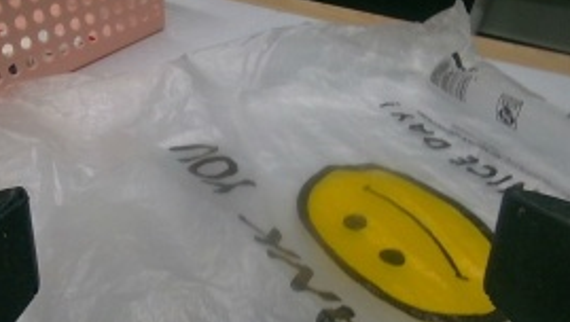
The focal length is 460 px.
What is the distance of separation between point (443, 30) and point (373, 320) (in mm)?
246

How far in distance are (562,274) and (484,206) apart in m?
0.190

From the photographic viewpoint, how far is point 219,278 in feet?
0.669

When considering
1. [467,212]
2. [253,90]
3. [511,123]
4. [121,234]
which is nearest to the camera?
[121,234]

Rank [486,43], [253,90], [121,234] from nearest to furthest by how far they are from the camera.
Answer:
[121,234], [253,90], [486,43]

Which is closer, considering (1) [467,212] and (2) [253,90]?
(1) [467,212]

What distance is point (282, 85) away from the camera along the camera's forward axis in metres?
0.355

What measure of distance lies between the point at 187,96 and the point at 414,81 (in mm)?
169

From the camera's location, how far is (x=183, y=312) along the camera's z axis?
0.190 metres

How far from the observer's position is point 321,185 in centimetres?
26.5

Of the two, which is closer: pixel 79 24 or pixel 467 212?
pixel 467 212

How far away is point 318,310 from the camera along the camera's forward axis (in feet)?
0.643

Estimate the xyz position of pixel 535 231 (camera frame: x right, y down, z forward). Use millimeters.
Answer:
(42, 12, 83)

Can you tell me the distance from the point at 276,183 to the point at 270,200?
16mm

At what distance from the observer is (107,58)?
0.384 metres

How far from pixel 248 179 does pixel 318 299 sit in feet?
0.298

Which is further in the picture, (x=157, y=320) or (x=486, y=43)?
(x=486, y=43)

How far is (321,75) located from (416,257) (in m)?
0.180

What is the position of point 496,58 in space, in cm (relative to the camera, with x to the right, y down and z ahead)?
(19.1, -9.3, 45.6)

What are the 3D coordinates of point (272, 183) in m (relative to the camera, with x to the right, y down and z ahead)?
(-0.008, 0.013, 0.266)

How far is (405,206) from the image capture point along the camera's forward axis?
0.254 metres

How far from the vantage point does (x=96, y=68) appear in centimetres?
36.9

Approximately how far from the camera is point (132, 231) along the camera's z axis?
225 mm
